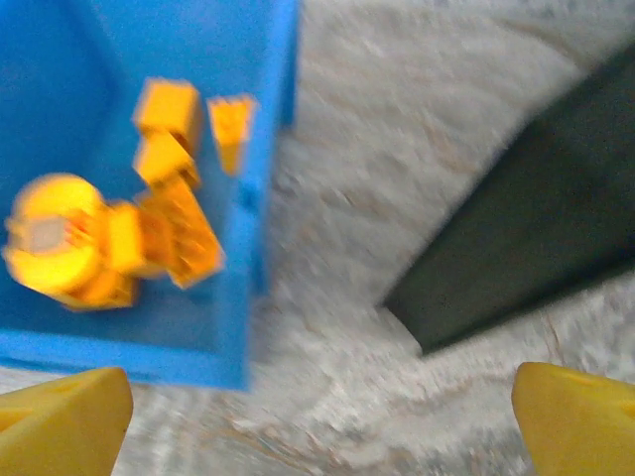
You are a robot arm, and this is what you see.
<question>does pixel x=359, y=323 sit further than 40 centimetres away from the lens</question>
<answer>No</answer>
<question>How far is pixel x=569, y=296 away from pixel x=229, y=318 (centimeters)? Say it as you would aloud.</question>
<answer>Eleven centimetres</answer>
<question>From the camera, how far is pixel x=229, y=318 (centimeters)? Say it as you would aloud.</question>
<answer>Fifteen centimetres</answer>
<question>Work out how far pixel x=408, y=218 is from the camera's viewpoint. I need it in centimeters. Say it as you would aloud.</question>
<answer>Twenty-eight centimetres</answer>
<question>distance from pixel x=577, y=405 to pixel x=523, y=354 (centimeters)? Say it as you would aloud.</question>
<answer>Nineteen centimetres</answer>
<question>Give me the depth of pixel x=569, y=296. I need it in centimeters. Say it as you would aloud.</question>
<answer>Eleven centimetres</answer>
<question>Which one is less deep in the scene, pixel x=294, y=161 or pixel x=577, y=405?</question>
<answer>Pixel x=577, y=405</answer>
